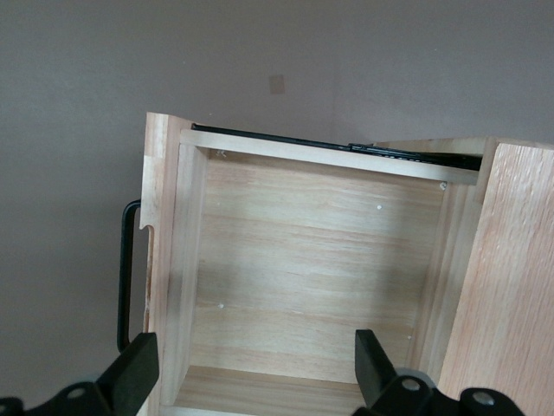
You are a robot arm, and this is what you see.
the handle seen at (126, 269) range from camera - 13 inches.
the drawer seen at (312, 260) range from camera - 15 inches.
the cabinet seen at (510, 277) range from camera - 10 inches.
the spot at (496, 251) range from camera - 10 inches.
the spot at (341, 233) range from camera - 15 inches.
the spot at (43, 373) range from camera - 25 inches.
